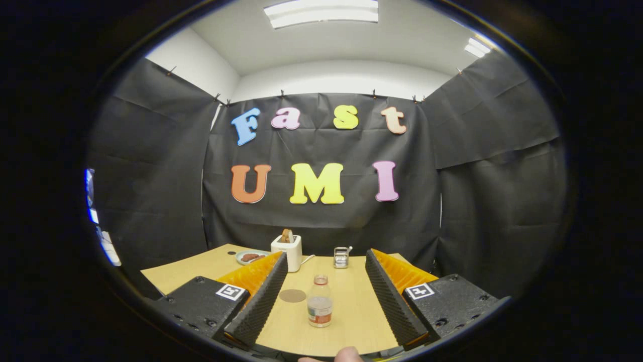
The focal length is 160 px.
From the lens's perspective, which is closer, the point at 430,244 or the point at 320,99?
the point at 430,244

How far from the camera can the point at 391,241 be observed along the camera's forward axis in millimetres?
949

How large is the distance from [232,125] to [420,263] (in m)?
2.008

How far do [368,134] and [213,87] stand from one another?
2.090 meters

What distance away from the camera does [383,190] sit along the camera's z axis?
3.296 feet

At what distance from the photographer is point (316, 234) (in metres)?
0.985

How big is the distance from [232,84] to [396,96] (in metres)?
2.291

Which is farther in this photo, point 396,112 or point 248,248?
point 396,112

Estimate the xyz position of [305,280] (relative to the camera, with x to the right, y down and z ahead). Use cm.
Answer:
(-8.7, 44.8, 58.3)

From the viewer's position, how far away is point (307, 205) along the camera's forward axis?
1027mm

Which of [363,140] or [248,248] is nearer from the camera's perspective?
[248,248]

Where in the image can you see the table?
(351, 322)

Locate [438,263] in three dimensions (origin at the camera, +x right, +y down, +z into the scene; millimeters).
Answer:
(794, 613, 839)

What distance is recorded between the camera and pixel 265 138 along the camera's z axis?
1171 mm

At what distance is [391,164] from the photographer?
102.9 cm

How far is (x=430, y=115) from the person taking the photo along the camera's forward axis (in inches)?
39.45

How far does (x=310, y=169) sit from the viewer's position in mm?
1080

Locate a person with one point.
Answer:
(347, 355)

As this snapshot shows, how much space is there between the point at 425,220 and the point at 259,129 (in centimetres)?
146.8
